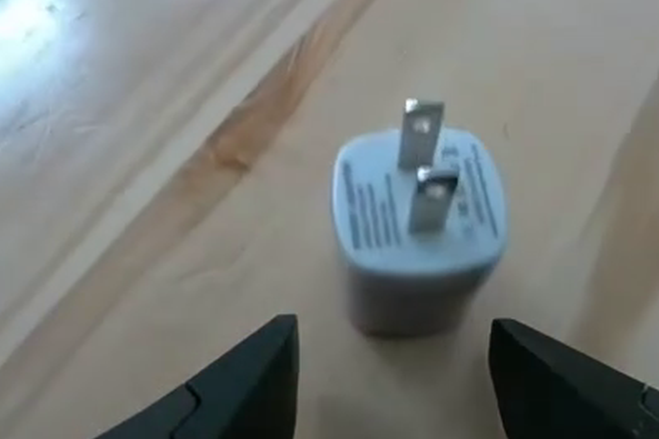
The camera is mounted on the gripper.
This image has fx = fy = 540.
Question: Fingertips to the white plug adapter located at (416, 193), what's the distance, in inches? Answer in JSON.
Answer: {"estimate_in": 1.6}

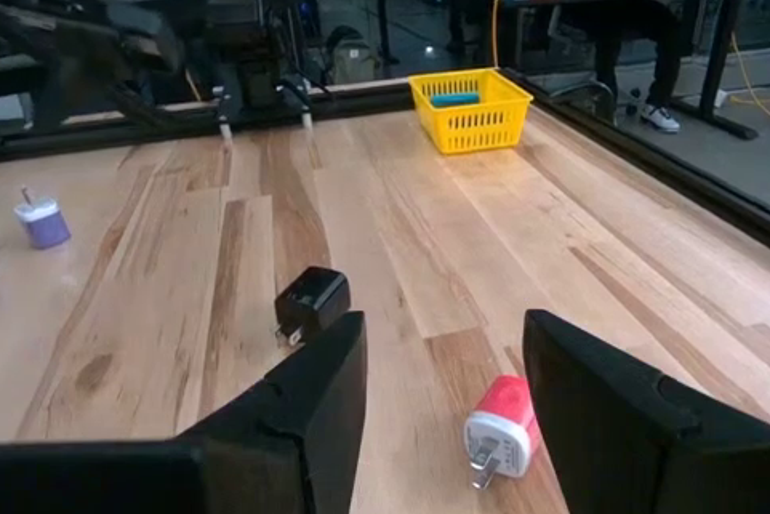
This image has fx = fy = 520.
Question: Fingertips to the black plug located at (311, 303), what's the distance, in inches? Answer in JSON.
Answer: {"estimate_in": 8.3}

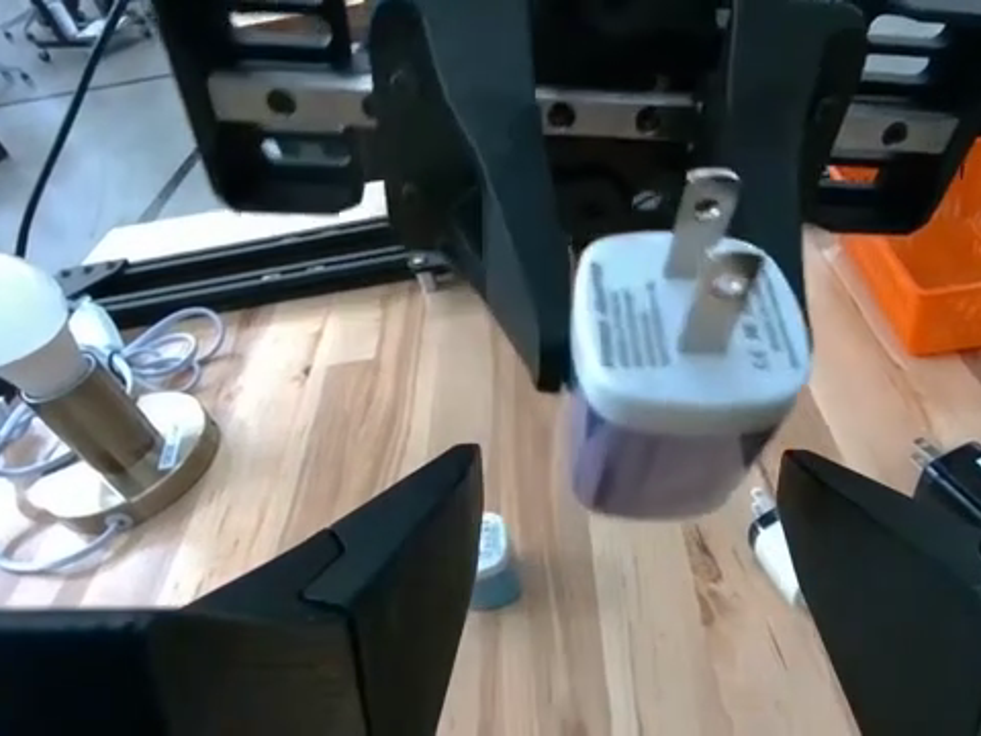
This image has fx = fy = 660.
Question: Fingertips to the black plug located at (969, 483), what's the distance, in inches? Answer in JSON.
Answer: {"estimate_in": 9.1}

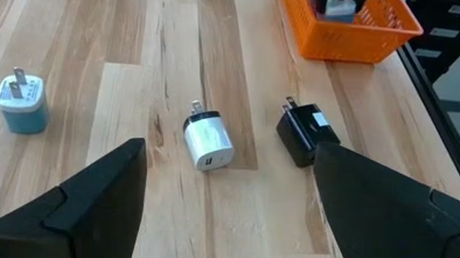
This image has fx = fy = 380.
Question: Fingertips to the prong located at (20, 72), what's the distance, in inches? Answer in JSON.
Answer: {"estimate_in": 8.2}

